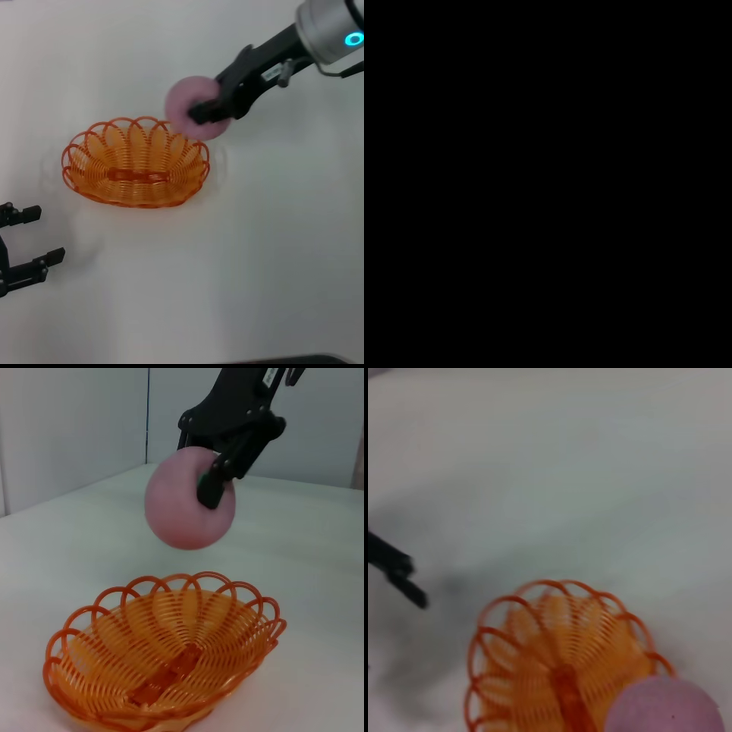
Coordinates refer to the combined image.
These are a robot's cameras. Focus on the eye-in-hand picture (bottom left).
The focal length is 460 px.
[request] What depth would a depth sensor at the camera report for point (82, 479)?
[reply] 71.2cm or so.
[request] camera to the white wall seen at (29, 436) distance pls
[reply] That's 58.8cm.
[request] Where along the depth axis is point (126, 390), counting from the camera?
[reply] Looks like 77.1cm.
